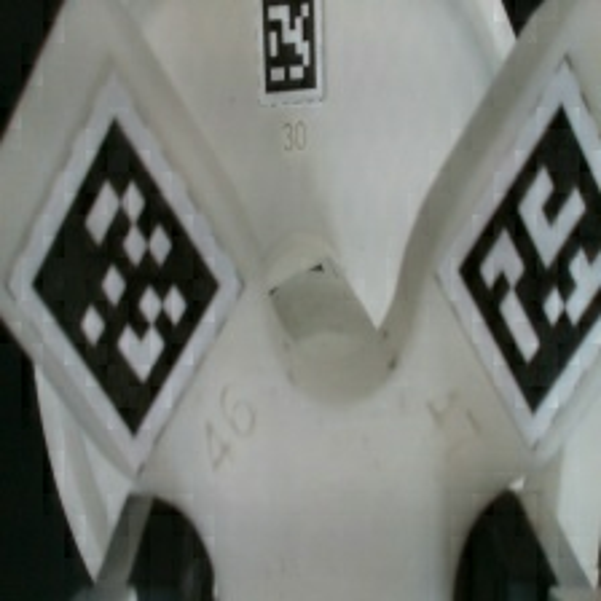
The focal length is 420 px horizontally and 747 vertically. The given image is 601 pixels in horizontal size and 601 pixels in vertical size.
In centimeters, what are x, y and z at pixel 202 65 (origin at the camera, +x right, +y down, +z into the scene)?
(-3.9, -5.0, 16.3)

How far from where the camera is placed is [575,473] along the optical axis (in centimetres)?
17.3

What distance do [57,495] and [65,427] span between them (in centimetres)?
2.6

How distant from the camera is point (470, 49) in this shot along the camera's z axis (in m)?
0.17

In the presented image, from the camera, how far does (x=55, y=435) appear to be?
16.4 centimetres

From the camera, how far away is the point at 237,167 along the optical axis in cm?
16.9

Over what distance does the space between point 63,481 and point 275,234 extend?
0.10 m

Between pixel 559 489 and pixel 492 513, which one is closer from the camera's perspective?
pixel 492 513

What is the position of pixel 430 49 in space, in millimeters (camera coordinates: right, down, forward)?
(50, -55, 169)

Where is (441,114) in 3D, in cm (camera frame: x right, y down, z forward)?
(5.5, -4.1, 17.2)

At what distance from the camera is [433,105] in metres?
0.17

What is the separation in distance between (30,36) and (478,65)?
0.565ft

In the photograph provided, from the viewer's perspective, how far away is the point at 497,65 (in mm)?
164

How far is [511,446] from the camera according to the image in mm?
66

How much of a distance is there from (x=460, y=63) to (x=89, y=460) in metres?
0.17

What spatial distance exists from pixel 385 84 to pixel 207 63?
69mm

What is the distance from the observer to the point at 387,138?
17.2 centimetres

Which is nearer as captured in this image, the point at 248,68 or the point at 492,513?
the point at 492,513

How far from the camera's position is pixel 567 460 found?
0.17 metres

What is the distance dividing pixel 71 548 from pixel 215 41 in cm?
13.5
